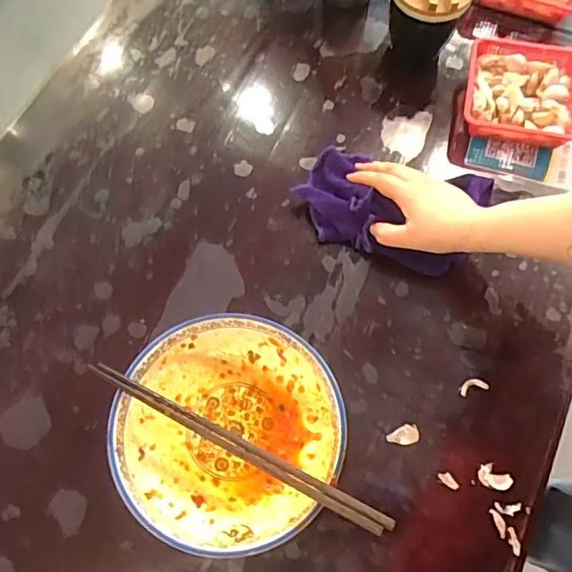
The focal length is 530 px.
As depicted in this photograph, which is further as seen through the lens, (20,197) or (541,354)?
(20,197)

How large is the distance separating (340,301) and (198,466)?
0.21 m

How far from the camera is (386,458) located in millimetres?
496

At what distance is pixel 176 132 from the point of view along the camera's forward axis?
2.032 ft

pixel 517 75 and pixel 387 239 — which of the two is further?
pixel 517 75

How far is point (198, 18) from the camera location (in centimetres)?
66.1

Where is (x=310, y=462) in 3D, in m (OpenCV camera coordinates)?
(0.022, 0.159, 0.479)

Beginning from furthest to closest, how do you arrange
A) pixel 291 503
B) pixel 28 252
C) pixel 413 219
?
1. pixel 28 252
2. pixel 413 219
3. pixel 291 503

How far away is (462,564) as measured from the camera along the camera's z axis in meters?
0.46

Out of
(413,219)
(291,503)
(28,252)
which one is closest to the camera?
(291,503)

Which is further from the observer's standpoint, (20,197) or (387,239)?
(20,197)

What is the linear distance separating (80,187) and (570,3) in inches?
24.68

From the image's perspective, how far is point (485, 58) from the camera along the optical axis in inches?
24.47

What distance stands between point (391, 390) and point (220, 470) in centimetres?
17.8

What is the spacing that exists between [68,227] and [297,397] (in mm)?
314

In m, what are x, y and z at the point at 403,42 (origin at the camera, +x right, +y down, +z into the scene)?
(0.136, -0.282, 0.617)

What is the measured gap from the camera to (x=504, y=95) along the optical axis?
0.60 meters

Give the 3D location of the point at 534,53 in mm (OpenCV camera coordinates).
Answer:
(287, -269, 617)

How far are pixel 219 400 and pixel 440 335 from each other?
22.9 cm

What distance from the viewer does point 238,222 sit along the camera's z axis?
1.916ft

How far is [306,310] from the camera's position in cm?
55.4

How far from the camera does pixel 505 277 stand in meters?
0.56

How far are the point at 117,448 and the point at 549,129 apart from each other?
1.807ft
